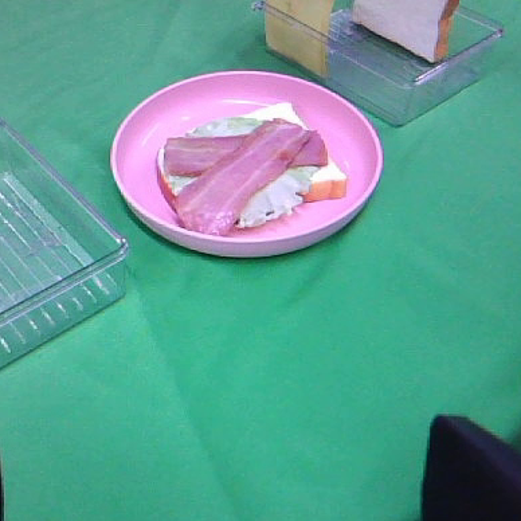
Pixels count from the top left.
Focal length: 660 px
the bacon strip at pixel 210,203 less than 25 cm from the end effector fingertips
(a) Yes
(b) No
b
